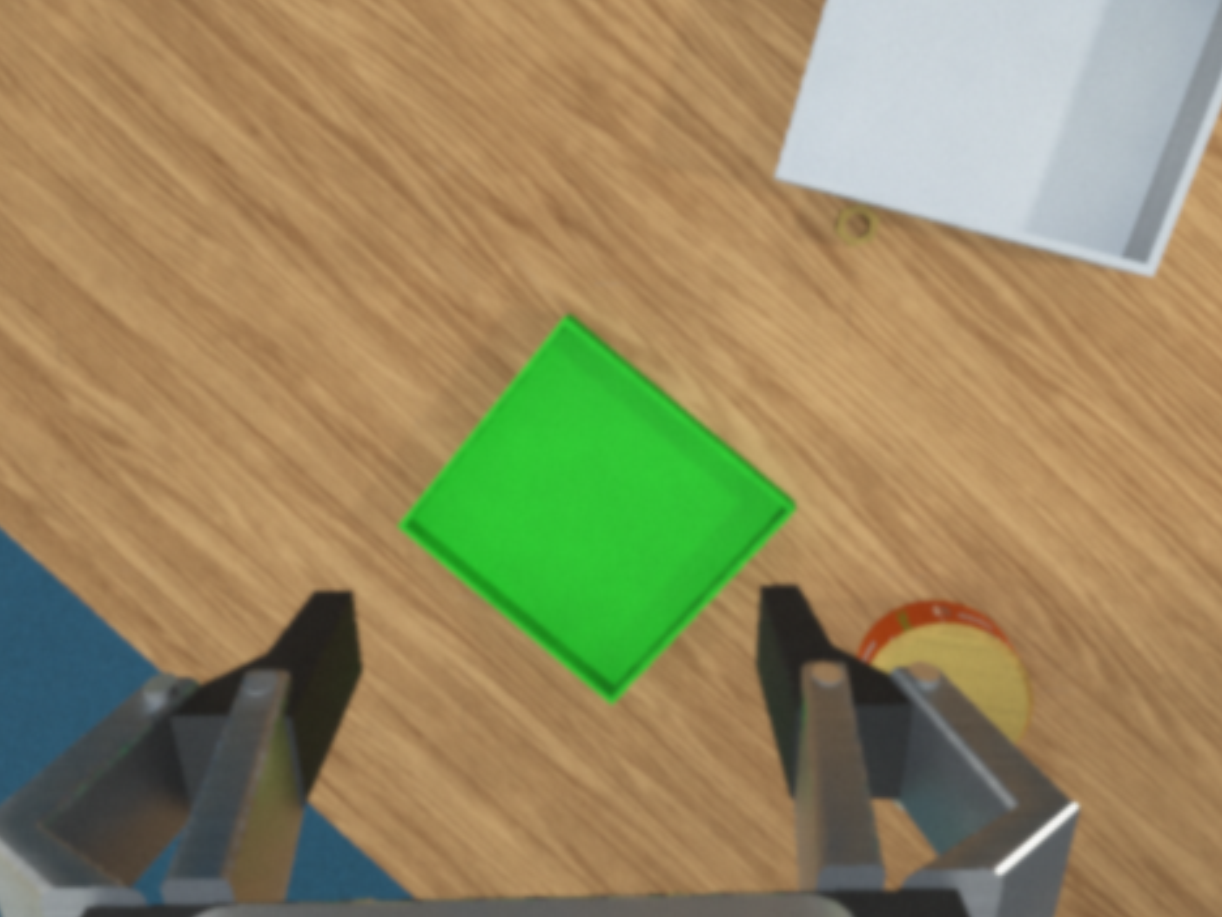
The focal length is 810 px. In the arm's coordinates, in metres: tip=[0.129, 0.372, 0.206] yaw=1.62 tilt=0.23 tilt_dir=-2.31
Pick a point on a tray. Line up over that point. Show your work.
Tray: pixel (596, 510)
Going straight down, the gripper lands at: (678, 361)
Error right in the image ≈ -0.045 m
Error up in the image ≈ -0.087 m
Image right, in the arm's axes = (cos(yaw), sin(yaw)) = (cos(1.62), sin(1.62)) = (-0.049, 0.999)
Image up, in the arm's axes = (-sin(yaw), cos(yaw)) = (-0.999, -0.049)
Move = error right × image right + error up × image up = -0.045 × (-0.049, 0.999) + (-0.087) × (-0.999, -0.049) = (0.089, -0.041) m
Target = tip + move = (0.129, 0.372) + (0.089, -0.041) = (0.218, 0.331) m
Length of the move = √(0.089² + (-0.041)²) = 0.098 m
Lined up to begin with (within 0.02 m)? 0.098 ≥ 0.02, so no
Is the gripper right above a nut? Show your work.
Nut: pixel (870, 225)
Going straight down, the gripper lands at: (678, 361)
Error right in the image ≈ 0.097 m
Error up in the image ≈ 0.072 m
Image right, in the arm's axes = (cos(yaw), sin(yaw)) = (cos(1.62), sin(1.62)) = (-0.049, 0.999)
Image up, in the arm's axes = (-sin(yaw), cos(yaw)) = (-0.999, -0.049)
Move = error right × image right + error up × image up = 0.097 × (-0.049, 0.999) + 0.072 × (-0.999, -0.049) = (-0.077, 0.093) m
Target = tip + move = (0.129, 0.372) + (-0.077, 0.093) = (0.052, 0.465) m
Length of the move = √((-0.077)² + 0.093²) = 0.121 m
Lined up (within 0.02 m)? 0.121 ≥ 0.02, so no
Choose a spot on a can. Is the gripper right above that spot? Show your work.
Can: pixel (959, 657)
Going straight down, the gripper lands at: (678, 361)
Error right in the image ≈ 0.146 m
Error up in the image ≈ -0.143 m
Image right, in the arm's axes = (cos(yaw), sin(yaw)) = (cos(1.62), sin(1.62)) = (-0.049, 0.999)
Image up, in the arm's axes = (-sin(yaw), cos(yaw)) = (-0.999, -0.049)
Move = error right × image right + error up × image up = 0.146 × (-0.049, 0.999) + (-0.143) × (-0.999, -0.049) = (0.136, 0.153) m
Target = tip + move = (0.129, 0.372) + (0.136, 0.153) = (0.265, 0.525) m
Length of the move = √(0.136² + 0.153²) = 0.205 m
Lined up (within 0.02 m)? 0.205 ≥ 0.02, so no
